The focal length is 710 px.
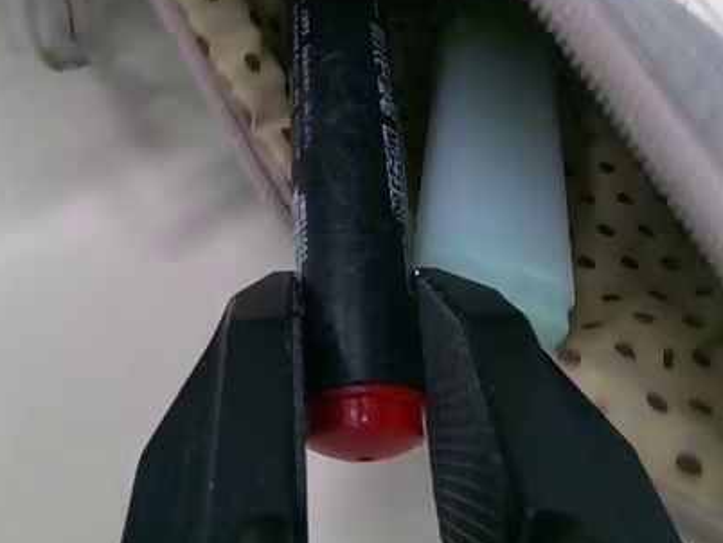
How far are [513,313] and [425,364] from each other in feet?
0.05

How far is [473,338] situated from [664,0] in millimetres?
50

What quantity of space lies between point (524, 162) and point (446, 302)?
53 mm

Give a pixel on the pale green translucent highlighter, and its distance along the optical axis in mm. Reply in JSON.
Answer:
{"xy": [490, 198], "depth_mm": 125}

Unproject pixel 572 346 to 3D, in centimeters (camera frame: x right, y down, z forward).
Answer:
(3.6, 1.3, 12.8)

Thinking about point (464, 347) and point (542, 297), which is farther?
point (542, 297)

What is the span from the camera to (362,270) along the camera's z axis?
97mm

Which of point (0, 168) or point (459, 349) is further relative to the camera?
point (0, 168)

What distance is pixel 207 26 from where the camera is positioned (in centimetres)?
12.3

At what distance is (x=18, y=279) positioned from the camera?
133 mm

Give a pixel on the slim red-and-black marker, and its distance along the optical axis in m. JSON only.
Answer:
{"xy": [349, 234], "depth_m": 0.099}

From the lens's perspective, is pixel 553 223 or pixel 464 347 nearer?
pixel 464 347

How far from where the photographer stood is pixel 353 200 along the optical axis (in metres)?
0.10

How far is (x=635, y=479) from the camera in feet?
0.21

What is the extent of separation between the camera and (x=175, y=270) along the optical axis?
0.477 ft

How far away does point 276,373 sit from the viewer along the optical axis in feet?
0.23

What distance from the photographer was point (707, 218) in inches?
3.19

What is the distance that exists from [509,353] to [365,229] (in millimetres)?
33

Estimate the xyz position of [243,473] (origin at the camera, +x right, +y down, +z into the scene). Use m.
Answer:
(-0.010, 0.017, 0.062)
